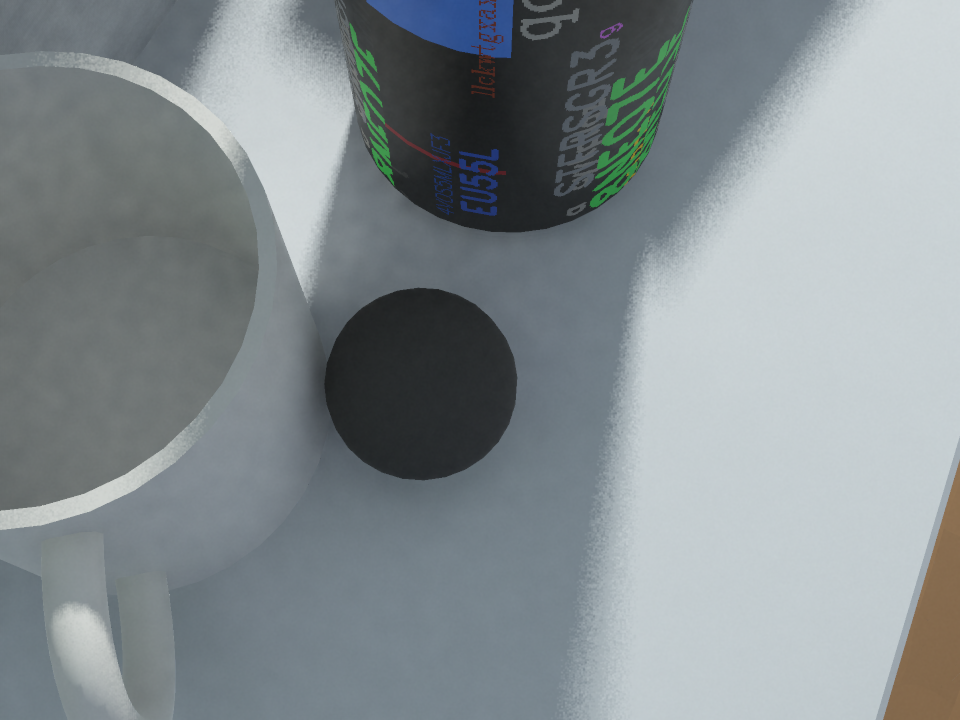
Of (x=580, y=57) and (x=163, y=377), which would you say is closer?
(x=580, y=57)

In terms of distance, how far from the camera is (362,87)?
0.250 metres

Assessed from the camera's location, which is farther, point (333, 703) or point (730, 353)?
point (730, 353)

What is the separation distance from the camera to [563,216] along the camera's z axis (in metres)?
0.274

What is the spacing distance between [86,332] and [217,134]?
0.084 metres

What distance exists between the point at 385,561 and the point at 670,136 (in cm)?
12.2

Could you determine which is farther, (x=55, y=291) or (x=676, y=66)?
(x=676, y=66)

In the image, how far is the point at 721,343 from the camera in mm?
275

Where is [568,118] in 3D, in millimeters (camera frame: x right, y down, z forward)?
(17, -46, 231)

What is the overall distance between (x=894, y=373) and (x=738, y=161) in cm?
6.2

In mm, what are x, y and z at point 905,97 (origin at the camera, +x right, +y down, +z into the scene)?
(104, -64, 295)

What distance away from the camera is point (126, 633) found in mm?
232

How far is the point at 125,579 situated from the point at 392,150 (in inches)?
4.12

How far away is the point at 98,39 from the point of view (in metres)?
0.279

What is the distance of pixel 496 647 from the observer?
0.253m

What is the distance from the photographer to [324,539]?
0.855 ft

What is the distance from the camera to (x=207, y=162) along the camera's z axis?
22.6 cm
